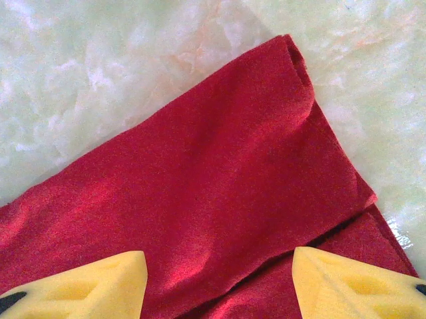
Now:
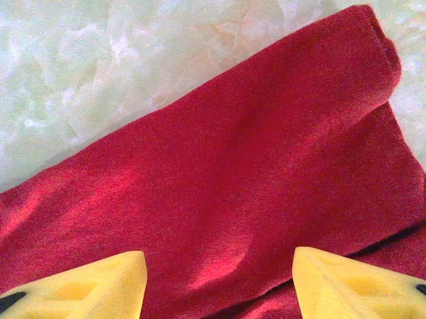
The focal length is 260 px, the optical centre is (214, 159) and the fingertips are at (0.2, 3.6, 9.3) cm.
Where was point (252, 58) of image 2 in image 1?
[205, 80]
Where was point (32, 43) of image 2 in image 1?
[22, 78]
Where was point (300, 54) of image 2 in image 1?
[241, 75]
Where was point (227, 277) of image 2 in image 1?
[196, 275]
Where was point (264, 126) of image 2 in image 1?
[218, 137]
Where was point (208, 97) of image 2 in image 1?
[171, 115]
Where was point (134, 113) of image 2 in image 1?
[110, 133]
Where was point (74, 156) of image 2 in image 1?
[58, 174]
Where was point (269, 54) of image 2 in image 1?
[218, 77]
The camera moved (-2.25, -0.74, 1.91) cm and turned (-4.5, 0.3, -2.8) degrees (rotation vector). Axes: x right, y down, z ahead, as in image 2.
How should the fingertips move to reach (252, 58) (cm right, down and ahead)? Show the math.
In image 1: (205, 80)
Lens distortion: small
With the camera's turn undone = (205, 80) rotated by (4.5, -0.3, 2.8) degrees = (208, 57)
Shift in x = 208 - 252 = -44 px
Pixels from centre = 208 - 214 = -6 px
Depth = (focal length · move right - pixels from centre · move ahead) / shift = (260 · (-2.25) - (-6) · 1.91) / (-44) = (-585 - (-11.46)) / (-44) = -573.54 / (-44) = 13.0 cm
Right of the camera = (x - centre x) · depth / focal length = (252 - 214) · 13.0 / 260 = 1.9 cm
Down from the camera = (y - centre y) · depth / focal length = (58 - 159) · 13.0 / 260 = -5.0 cm
From the fingertips = (right, down, depth) - fingertips = (1.9, -5.0, 13.0) - (0.2, 3.6, 9.3) = (1.7, -8.6, 3.7) cm
If I closed now, would that point be between the fingertips? no
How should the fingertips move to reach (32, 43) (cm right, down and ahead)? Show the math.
In image 1: (22, 78)
Lens distortion: small, but there's too little parallax to triangulate reliably
Depth ≈ 16.0 cm
Right of the camera ≈ -11.4 cm
Down from the camera ≈ -7.3 cm
From the fingertips = (right, down, depth) - fingertips = (-11.4, -7.3, 16.0) - (0.2, 3.6, 9.3) = (-11.6, -10.9, 6.7) cm
If I closed now, would that point be between the fingertips? no
